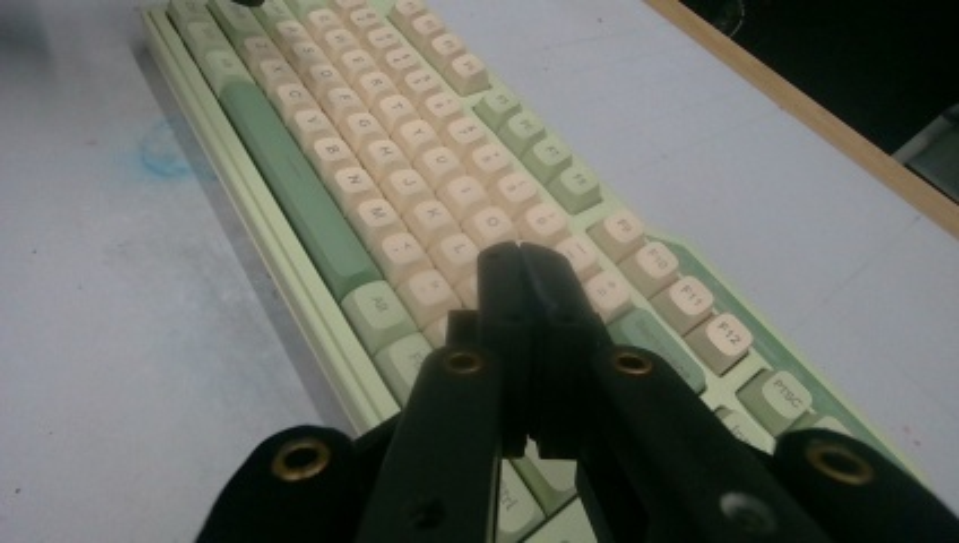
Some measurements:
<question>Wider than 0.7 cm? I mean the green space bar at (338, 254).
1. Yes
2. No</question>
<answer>1</answer>
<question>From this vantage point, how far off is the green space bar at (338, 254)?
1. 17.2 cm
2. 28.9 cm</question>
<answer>1</answer>
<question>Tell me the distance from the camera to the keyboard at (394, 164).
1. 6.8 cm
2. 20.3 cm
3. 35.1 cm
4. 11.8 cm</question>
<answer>2</answer>
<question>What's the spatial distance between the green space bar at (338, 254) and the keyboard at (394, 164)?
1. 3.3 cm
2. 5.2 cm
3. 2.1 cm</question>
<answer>2</answer>
